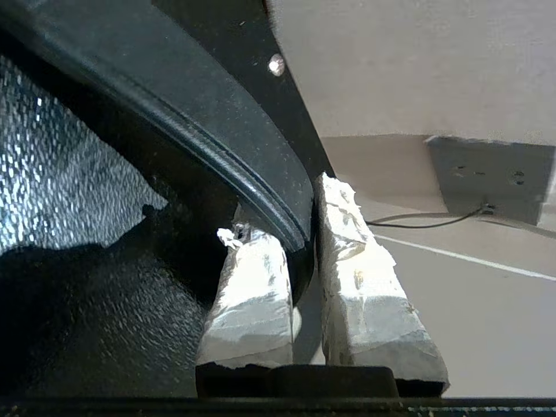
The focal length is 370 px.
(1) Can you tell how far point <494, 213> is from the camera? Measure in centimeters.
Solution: 40
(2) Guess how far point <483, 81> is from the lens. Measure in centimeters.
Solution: 24
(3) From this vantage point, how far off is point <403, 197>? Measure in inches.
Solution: 18
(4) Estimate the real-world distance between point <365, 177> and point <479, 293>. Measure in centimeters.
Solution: 32
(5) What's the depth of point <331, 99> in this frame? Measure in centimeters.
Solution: 32
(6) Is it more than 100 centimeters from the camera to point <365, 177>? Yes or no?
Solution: no
